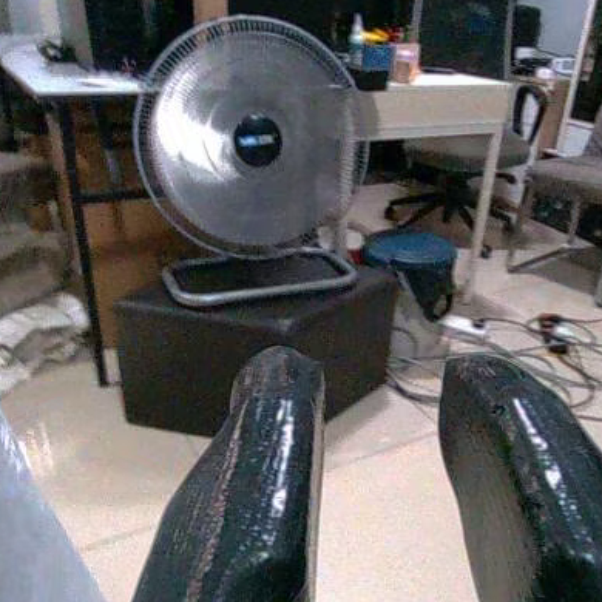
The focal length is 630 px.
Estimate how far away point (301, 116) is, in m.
1.121
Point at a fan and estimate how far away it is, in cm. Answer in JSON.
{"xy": [250, 155], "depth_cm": 109.9}
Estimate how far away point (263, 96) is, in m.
1.108
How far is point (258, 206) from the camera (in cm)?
114.0
